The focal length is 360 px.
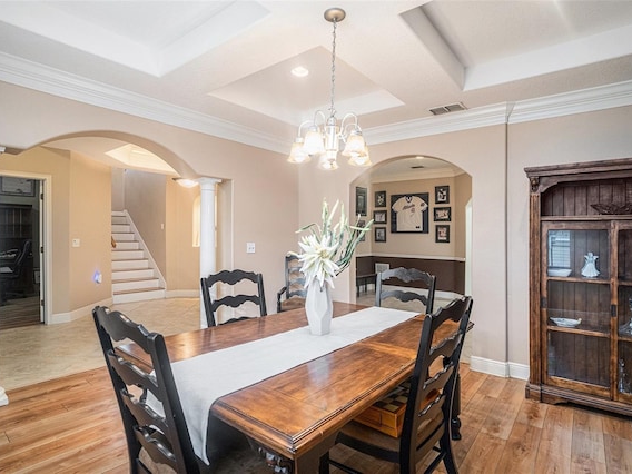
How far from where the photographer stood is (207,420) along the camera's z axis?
1216 millimetres

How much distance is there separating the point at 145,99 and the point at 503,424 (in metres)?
3.82

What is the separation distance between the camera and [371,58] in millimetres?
2424

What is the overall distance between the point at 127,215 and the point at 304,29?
8.58m

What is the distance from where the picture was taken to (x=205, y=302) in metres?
2.53

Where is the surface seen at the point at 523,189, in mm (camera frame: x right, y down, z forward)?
(1916, -436, 3281)

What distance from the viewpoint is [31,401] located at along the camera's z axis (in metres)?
2.88

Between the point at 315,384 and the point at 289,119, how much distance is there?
129 inches

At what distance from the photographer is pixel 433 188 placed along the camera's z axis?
292 inches

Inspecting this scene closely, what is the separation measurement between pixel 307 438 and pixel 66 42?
2.73m

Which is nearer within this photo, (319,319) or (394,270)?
(319,319)

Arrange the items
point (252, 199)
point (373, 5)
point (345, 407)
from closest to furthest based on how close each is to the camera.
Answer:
1. point (345, 407)
2. point (373, 5)
3. point (252, 199)

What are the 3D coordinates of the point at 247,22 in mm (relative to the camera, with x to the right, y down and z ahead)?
(-391, -1228, 2084)

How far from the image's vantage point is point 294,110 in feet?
13.3

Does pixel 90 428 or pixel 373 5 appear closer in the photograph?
pixel 373 5

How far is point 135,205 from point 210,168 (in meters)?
6.09

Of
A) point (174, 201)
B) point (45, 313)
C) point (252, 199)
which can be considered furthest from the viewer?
point (174, 201)

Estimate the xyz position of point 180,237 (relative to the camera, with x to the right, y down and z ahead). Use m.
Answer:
(-2.87, 0.01, 7.79)

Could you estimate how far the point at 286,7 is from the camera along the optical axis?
6.23 ft

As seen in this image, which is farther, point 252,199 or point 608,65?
point 252,199

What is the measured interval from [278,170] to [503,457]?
3.62 metres

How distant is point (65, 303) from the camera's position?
5.54 m

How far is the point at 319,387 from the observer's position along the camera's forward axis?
4.31 ft
